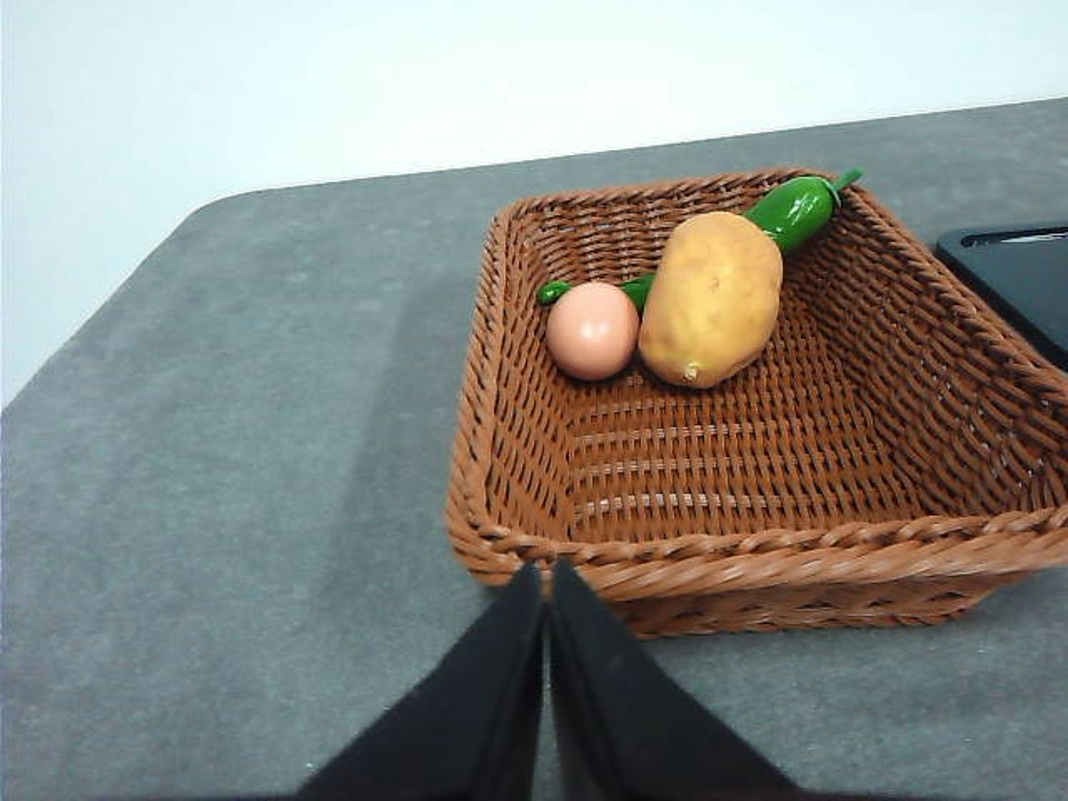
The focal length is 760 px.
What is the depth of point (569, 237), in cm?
43.4
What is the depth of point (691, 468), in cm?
30.5
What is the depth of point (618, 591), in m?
0.193
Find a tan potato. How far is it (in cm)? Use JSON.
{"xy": [710, 316], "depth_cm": 30.9}
